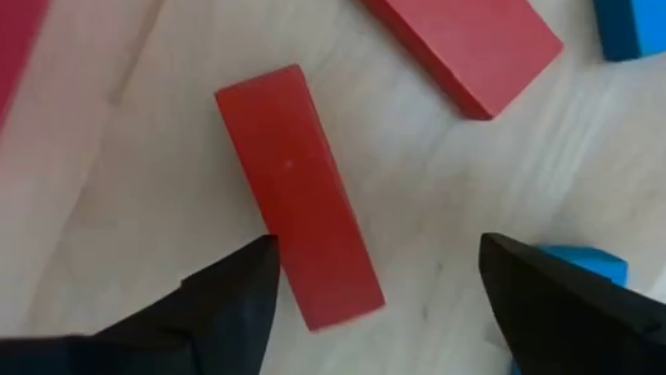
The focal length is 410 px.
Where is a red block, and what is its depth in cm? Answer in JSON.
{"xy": [299, 197], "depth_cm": 11.2}
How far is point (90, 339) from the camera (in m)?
0.037
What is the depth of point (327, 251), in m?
0.116
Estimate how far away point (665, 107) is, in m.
0.133
